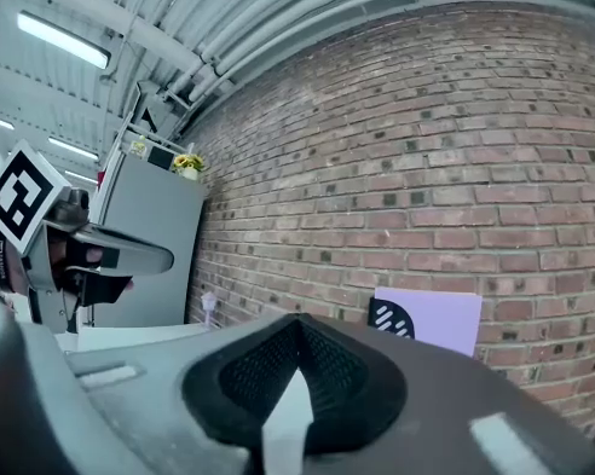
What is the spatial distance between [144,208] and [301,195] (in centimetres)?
77.3

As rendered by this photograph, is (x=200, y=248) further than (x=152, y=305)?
Yes

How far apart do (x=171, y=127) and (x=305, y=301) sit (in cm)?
258.3

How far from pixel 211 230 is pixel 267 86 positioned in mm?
1074

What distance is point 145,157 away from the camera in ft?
2.570

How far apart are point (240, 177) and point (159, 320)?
2.966ft

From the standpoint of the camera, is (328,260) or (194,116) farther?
(194,116)

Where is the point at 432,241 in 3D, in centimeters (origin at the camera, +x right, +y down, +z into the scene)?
(36.1, 1.5, 42.7)

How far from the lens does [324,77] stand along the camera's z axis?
753 mm

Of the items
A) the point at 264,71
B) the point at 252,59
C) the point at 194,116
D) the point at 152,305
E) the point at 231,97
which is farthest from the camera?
the point at 194,116

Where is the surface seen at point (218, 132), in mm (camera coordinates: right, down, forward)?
(-664, -865, 1307)

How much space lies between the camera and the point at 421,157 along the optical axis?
18.36 inches

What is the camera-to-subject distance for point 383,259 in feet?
1.624

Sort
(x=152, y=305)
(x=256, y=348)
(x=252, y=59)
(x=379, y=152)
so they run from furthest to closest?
(x=252, y=59) → (x=152, y=305) → (x=379, y=152) → (x=256, y=348)

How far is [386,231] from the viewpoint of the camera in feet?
1.649

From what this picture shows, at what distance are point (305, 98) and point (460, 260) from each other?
0.970 metres

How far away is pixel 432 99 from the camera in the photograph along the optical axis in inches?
17.75

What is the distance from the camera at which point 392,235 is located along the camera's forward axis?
1.613ft

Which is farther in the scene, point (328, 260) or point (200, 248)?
point (200, 248)

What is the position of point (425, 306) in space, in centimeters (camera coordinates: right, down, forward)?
(27.8, 15.6, 34.4)

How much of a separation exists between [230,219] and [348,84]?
0.895 meters

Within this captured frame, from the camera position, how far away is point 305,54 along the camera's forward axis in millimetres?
903

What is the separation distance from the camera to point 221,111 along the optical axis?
1399 mm
